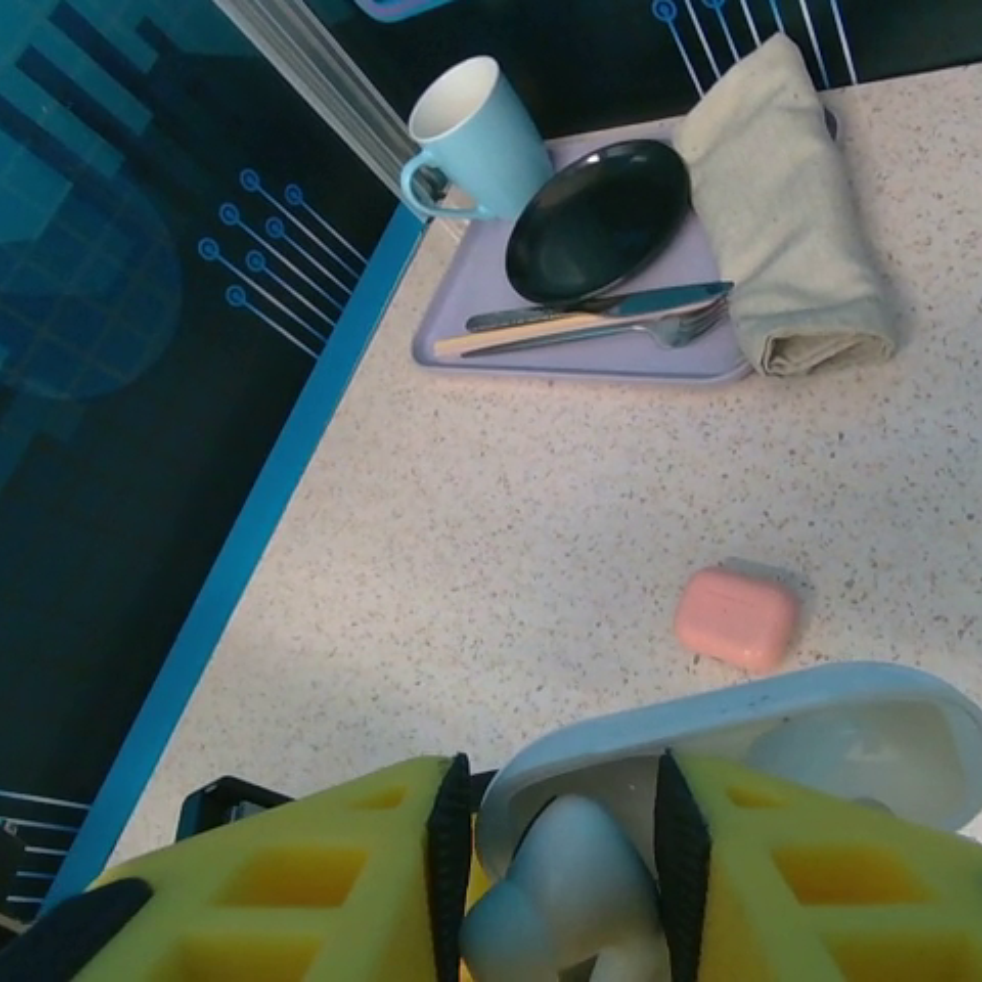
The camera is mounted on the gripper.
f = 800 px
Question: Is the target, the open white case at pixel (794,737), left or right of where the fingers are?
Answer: right

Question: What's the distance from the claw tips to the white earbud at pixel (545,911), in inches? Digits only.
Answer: 0.5

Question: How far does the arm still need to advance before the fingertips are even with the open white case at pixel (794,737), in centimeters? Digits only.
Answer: 1.6

